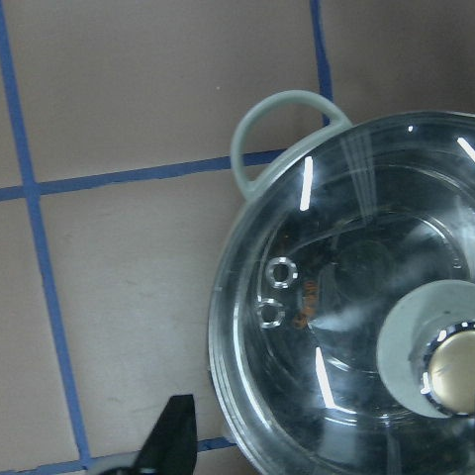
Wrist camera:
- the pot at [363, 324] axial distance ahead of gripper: 185 mm
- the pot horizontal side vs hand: Right
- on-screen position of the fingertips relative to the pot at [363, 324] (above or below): Below
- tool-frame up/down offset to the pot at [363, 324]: Down 27 mm
